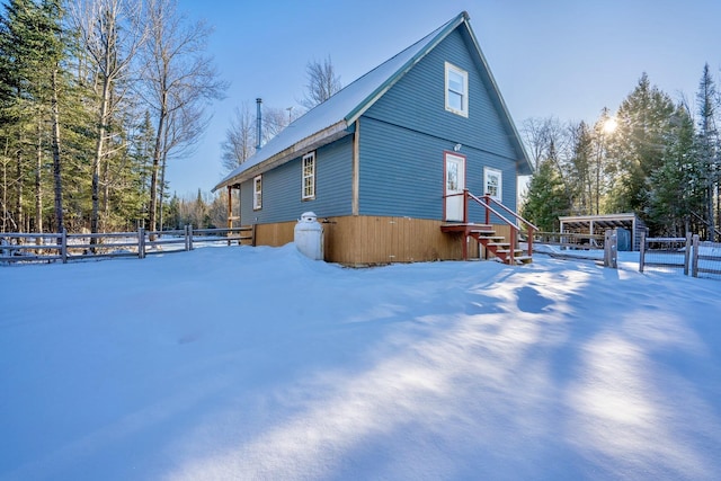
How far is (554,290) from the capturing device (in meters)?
5.79

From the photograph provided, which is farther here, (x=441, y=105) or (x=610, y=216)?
(x=610, y=216)

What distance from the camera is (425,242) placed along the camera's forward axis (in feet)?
31.8

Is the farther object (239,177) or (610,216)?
(610,216)

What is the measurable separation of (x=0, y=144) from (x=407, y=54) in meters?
19.7

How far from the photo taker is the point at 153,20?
1592 cm

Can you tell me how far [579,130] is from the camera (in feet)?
96.8

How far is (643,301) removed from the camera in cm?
520

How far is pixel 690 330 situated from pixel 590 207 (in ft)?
95.7

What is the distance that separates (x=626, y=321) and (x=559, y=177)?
88.6 ft

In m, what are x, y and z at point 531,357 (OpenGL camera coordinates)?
(1.59, -1.09, -3.07)

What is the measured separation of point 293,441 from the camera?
188 cm

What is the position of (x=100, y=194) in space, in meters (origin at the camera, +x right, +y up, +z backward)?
(-17.35, 3.09, -21.98)

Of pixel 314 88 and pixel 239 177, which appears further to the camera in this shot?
pixel 314 88

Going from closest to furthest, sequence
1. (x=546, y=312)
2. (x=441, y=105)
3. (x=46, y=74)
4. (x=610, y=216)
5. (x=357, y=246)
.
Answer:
(x=546, y=312), (x=357, y=246), (x=441, y=105), (x=46, y=74), (x=610, y=216)

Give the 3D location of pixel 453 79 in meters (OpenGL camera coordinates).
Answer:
(3.00, 5.20, -10.61)

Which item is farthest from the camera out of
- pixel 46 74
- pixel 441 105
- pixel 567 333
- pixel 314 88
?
pixel 314 88

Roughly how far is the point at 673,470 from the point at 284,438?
2046 millimetres

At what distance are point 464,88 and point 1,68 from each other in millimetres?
20106

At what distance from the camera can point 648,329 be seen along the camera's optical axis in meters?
3.90

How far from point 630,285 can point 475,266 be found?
2.96 metres

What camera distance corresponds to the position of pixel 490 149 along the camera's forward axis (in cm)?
1170

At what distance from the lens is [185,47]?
1727 centimetres
